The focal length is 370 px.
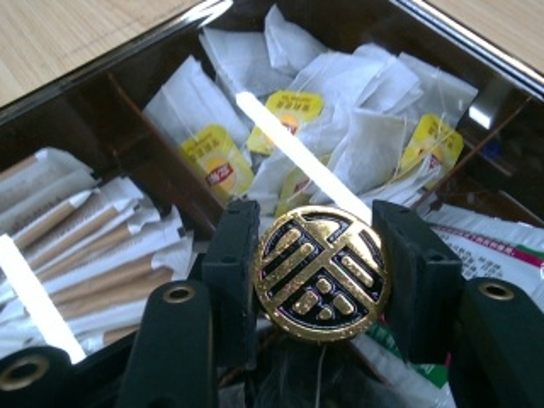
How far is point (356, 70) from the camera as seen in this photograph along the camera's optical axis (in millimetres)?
158

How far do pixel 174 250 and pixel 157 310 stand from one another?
0.076 m

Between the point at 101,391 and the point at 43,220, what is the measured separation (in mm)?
102

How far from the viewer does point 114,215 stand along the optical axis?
0.148 m

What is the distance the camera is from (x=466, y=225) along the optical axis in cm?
15.6

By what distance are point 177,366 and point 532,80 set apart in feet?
0.547

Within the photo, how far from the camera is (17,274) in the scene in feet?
0.446

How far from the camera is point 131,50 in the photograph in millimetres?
158

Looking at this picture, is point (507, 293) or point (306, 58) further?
point (306, 58)

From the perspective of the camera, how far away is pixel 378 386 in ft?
0.331

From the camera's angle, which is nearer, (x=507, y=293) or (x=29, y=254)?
(x=507, y=293)

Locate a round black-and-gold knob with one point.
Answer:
(322, 272)

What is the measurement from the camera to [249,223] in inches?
3.41

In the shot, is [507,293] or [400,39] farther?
[400,39]

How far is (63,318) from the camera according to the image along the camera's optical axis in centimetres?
12.1

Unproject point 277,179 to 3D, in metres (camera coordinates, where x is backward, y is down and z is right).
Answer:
(-0.139, -0.009, 0.002)

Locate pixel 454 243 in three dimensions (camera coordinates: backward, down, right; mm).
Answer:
(-148, 16, 75)

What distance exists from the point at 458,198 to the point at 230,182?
0.114 meters
